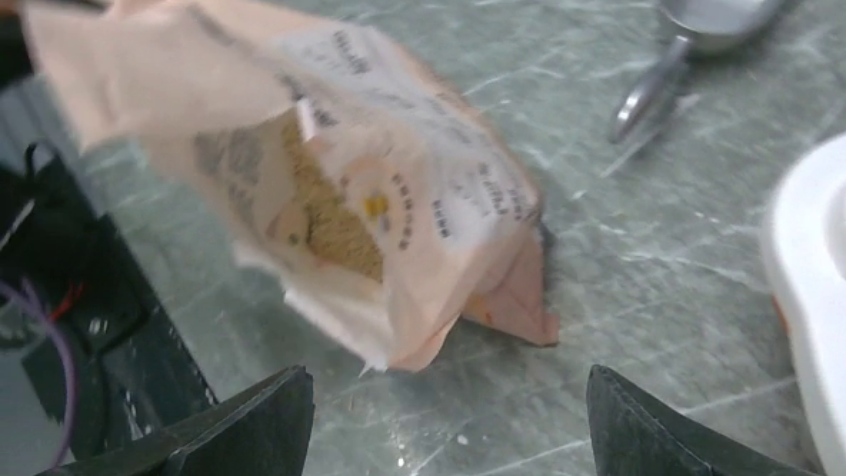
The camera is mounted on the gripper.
Q1. fingertips to the grey metal scoop, forward component along the gripper's axis only?
A1. About 37.4 cm.

Q2. Estimate the distance between the camera and the paper bag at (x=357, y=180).
A2. About 23.4 cm.

Q3. Left of the end effector or right of it, where's the paper bag?
A3. Left.

Q4. Looking at the gripper, is the grey metal scoop off to its left or its right?
A4. Right.

